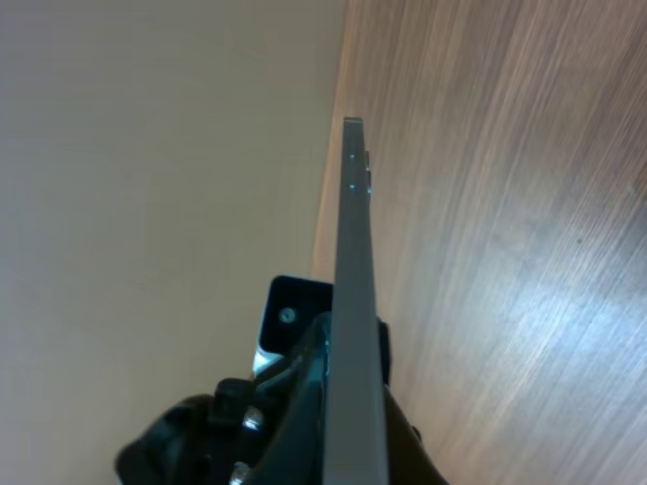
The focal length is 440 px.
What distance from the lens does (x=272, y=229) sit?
0.658 metres

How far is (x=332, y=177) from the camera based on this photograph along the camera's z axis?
25.31 inches

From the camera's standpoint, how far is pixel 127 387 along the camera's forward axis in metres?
0.655

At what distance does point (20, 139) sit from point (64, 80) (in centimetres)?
6.8

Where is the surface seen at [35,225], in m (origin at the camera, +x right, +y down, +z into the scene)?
(-0.295, -0.017, 0.464)

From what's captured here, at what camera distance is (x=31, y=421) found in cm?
59.2

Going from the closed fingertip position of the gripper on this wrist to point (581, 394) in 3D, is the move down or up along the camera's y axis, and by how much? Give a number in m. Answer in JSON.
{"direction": "down", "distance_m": 0.109}

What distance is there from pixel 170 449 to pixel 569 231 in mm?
350

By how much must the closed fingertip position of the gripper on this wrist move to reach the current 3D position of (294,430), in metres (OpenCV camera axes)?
(-0.010, -0.005, -0.025)

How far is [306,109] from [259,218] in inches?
6.54

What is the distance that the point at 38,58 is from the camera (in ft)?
1.283

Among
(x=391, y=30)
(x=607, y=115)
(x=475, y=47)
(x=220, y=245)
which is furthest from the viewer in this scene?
(x=220, y=245)

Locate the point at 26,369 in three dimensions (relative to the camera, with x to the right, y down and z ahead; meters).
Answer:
(-0.358, 0.154, 0.546)

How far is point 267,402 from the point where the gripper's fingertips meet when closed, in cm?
9.1

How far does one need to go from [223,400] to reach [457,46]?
0.389 m

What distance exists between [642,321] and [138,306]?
0.562 metres

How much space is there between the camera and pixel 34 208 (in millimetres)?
455

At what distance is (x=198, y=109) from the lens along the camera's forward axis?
0.496 m

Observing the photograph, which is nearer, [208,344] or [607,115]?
[607,115]

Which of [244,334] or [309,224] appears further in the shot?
[244,334]

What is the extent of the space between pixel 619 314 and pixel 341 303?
1.190 ft

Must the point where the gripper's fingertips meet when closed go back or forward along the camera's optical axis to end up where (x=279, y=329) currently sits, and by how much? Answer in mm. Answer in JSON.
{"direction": "forward", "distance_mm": 133}

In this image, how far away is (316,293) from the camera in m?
0.236

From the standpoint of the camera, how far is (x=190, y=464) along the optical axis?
0.597 ft

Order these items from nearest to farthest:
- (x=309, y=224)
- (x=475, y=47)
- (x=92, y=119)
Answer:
(x=475, y=47) < (x=92, y=119) < (x=309, y=224)

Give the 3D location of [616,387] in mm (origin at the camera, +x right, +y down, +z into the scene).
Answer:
(259, 128, 369)

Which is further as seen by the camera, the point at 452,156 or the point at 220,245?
the point at 220,245
